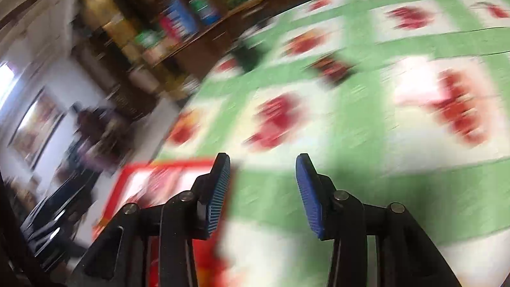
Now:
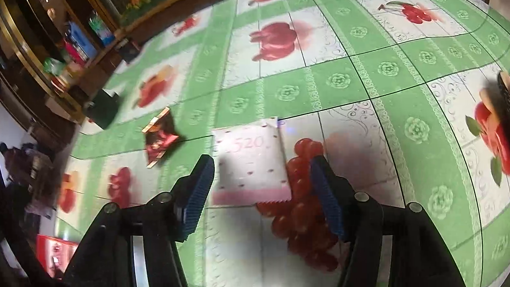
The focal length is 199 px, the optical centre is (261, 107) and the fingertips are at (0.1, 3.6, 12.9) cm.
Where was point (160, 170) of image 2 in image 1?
[333, 90]
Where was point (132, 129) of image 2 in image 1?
[287, 69]
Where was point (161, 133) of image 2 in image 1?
[334, 65]
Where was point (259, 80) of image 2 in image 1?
[409, 38]
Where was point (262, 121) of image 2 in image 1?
[424, 59]
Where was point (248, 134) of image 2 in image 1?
[418, 66]
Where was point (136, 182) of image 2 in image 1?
[307, 100]
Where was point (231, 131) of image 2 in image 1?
[403, 64]
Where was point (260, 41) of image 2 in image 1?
[399, 16]
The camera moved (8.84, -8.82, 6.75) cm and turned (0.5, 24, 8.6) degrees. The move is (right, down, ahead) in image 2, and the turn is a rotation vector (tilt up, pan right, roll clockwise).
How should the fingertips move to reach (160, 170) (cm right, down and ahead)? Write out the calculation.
In image 1: (333, 90)
Lens distortion: too large to triangulate
Depth by eye ≈ 17.7 cm
Right of the camera ≈ -10.4 cm
Down from the camera ≈ 6.5 cm
From the fingertips = (right, down, depth) - fingertips = (-10.4, 6.5, 17.7) - (0.1, 3.6, 12.9) = (-10.5, 2.9, 4.8) cm
Is that point where the fingertips would close? no
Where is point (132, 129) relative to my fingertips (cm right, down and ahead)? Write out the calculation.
In image 1: (287, 69)
Lens distortion: too large to triangulate
Depth by eye ≈ 24.1 cm
Right of the camera ≈ -18.6 cm
Down from the camera ≈ 3.2 cm
From the fingertips = (right, down, depth) - fingertips = (-18.6, 3.2, 24.1) - (0.1, 3.6, 12.9) = (-18.7, -0.4, 11.2) cm
Is that point where the fingertips would close? no
